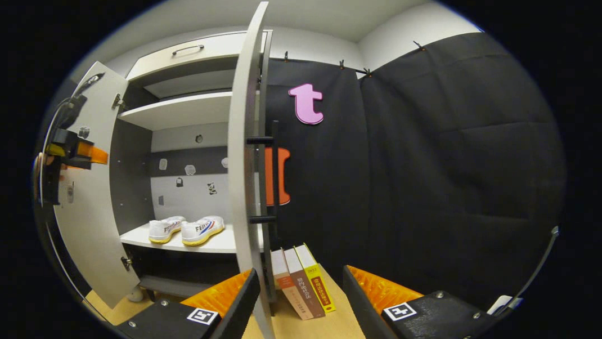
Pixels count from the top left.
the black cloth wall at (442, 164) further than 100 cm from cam No.
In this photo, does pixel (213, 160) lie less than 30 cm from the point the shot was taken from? No.
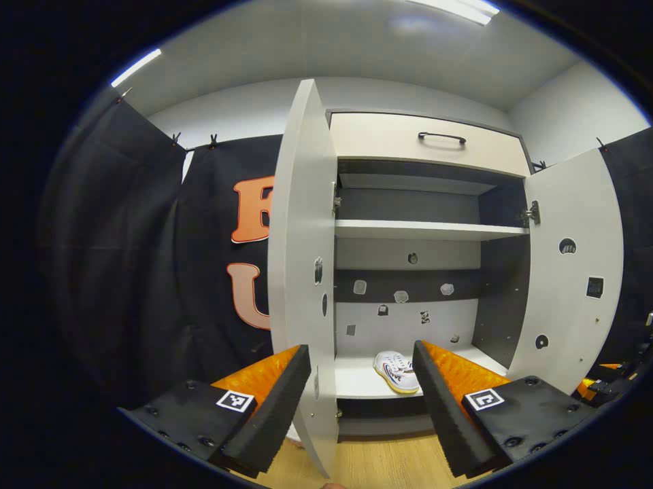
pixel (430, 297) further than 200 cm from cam No.
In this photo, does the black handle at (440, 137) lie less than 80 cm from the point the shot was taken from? Yes.
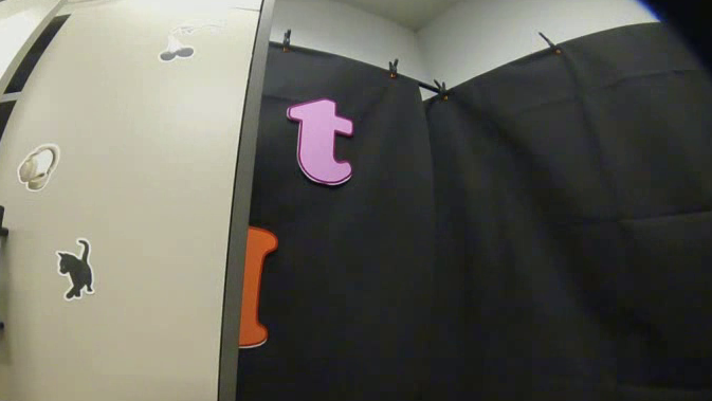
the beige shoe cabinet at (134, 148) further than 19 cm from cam Yes.
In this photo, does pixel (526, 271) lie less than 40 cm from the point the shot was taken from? No.
